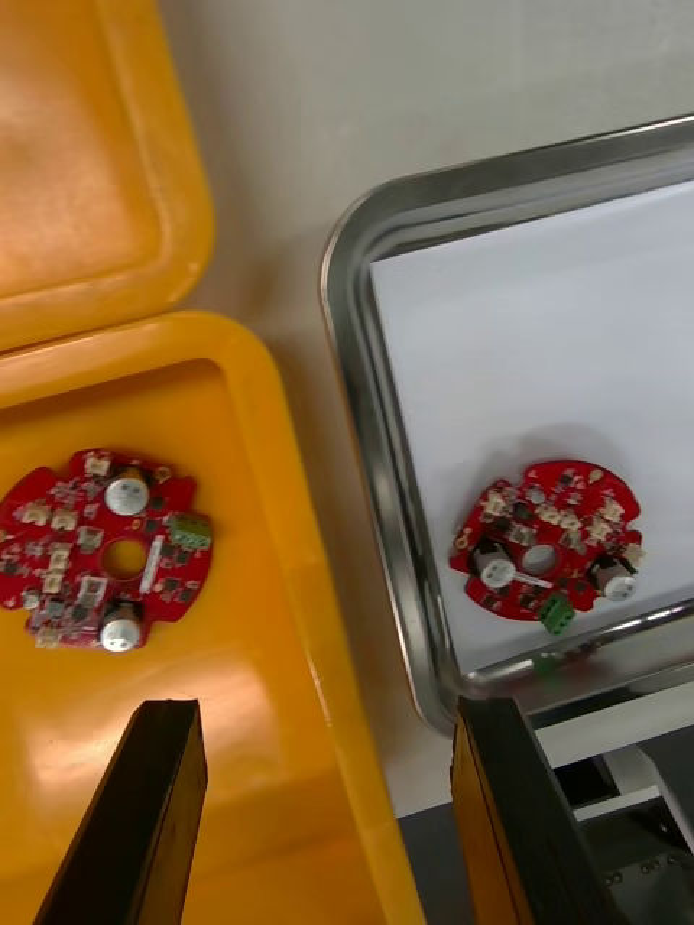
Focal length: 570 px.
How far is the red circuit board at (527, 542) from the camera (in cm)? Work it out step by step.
Physical span ~ 8.8 cm
Edge pixels: (450, 555), (629, 526)
Span in pixels = sqrt((629 - 450)**2 + (555 - 526)**2) = 181 px
Depth = focal length * physical span / span in pixels = 570 * 8.8 / 181 = 27.7 cm
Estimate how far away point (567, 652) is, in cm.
29.2
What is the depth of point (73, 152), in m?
0.21
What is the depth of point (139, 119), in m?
0.16
